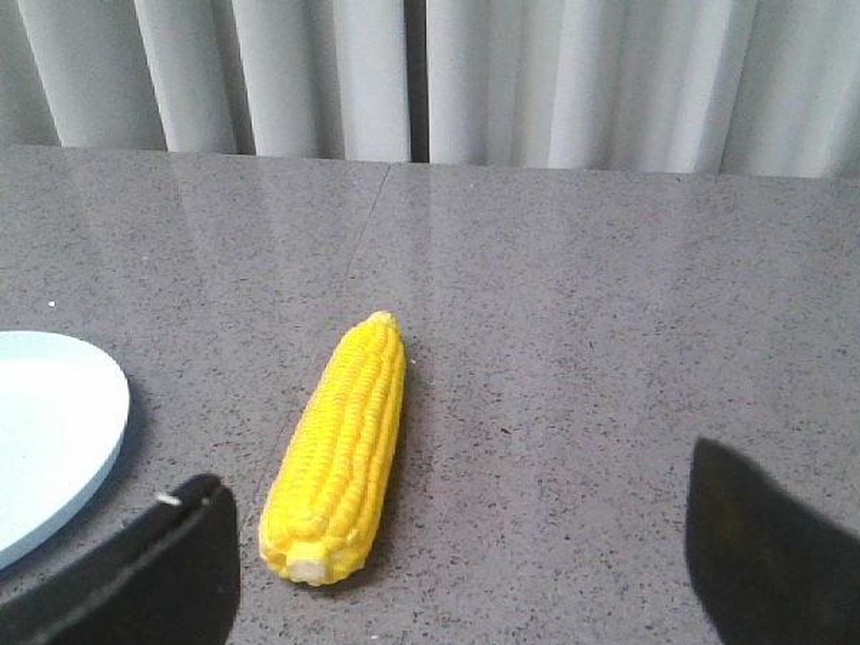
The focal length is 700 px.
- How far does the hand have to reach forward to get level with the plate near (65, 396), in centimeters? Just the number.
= 26.3
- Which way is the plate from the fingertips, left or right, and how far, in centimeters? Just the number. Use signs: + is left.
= 22.5
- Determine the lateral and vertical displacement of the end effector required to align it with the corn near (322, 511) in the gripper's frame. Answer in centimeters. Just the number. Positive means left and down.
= 5.8, 10.1
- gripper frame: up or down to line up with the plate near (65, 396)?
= down
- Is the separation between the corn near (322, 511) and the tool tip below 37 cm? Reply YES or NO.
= YES
